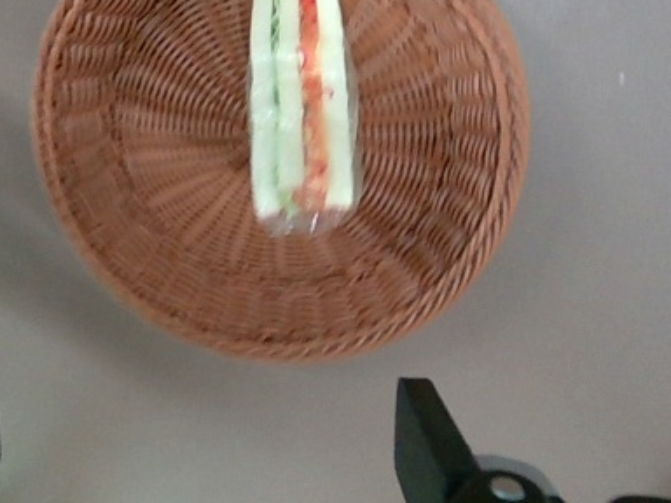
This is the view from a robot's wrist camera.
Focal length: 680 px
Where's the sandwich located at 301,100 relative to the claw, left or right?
Right.

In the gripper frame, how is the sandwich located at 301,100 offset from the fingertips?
38 mm right, 57 mm up, 190 mm forward.

